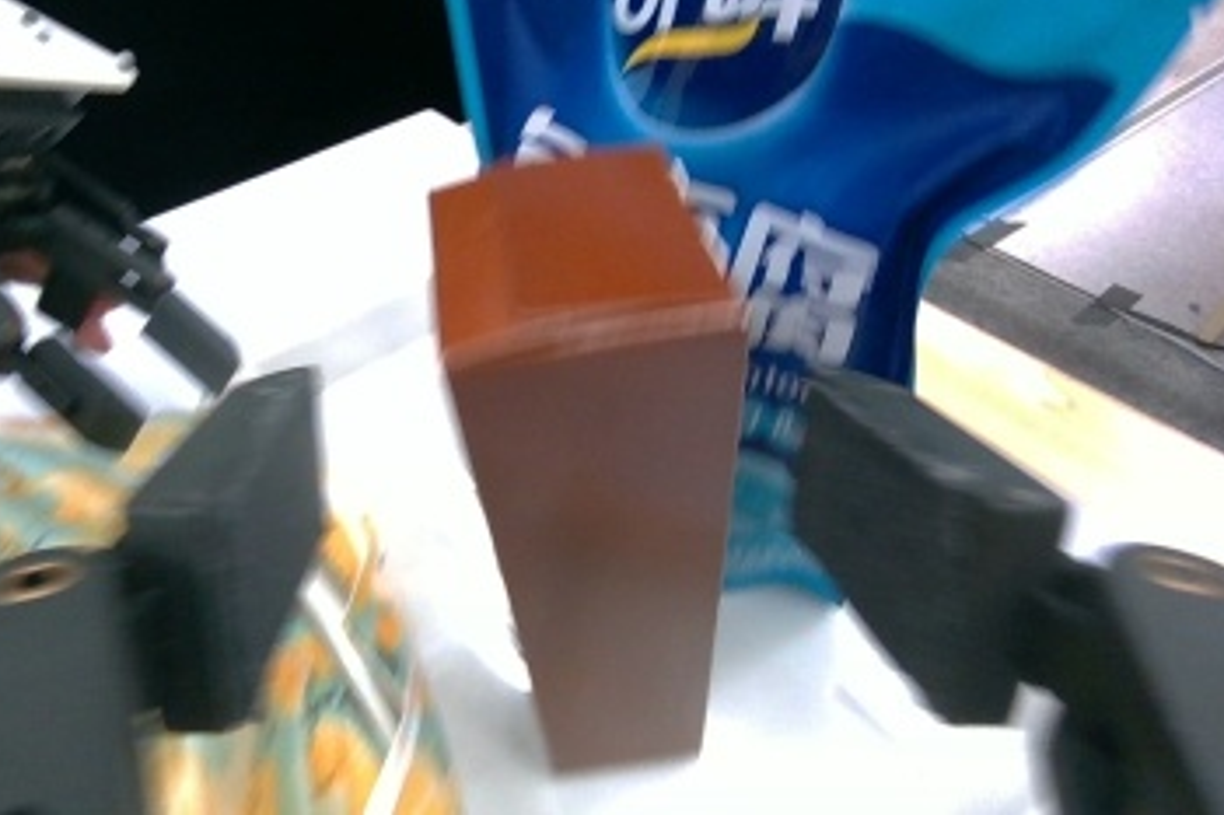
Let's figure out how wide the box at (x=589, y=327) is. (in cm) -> About 4.7 centimeters.
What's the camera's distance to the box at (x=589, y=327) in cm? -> About 11.8 centimeters.
